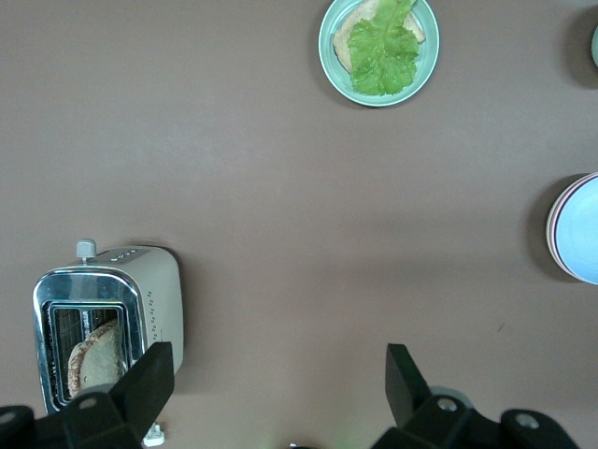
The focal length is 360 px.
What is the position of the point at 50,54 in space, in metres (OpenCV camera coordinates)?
(-0.427, -0.295, 0.611)

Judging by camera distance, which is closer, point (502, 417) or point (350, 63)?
point (502, 417)

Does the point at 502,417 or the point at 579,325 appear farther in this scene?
the point at 579,325

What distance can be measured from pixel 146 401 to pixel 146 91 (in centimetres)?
61.5

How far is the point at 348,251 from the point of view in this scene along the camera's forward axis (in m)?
0.662

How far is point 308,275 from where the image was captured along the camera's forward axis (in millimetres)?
668

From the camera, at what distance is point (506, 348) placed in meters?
0.693

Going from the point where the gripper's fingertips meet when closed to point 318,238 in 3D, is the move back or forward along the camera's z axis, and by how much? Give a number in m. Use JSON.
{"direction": "forward", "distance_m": 0.494}

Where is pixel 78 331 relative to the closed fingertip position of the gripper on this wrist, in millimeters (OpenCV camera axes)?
(-312, 86, 353)

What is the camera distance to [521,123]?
2.075ft

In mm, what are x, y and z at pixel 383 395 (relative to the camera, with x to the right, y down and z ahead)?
(160, 325, 704)

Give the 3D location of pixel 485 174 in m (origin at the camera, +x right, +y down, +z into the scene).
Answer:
(0.328, -0.097, 0.644)

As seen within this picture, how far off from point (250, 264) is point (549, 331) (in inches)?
23.03

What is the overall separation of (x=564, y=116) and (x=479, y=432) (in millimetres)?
719

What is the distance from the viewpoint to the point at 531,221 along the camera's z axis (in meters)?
0.658

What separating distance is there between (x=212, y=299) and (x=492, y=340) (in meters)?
0.539

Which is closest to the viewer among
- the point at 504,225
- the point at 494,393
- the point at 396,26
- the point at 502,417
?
the point at 502,417

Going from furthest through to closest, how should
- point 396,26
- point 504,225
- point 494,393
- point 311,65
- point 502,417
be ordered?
point 494,393
point 504,225
point 311,65
point 396,26
point 502,417

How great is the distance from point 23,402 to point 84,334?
1.190 ft

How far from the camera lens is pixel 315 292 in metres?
0.673

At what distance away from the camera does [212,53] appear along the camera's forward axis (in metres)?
0.613

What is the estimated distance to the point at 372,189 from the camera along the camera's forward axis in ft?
2.121

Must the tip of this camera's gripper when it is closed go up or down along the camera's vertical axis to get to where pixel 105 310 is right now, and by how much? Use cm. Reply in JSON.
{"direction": "down", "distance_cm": 5.4}

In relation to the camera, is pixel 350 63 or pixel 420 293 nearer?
pixel 350 63

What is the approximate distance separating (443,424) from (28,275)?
31.06 inches

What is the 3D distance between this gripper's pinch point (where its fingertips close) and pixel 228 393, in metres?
0.612

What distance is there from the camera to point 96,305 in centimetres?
49.1
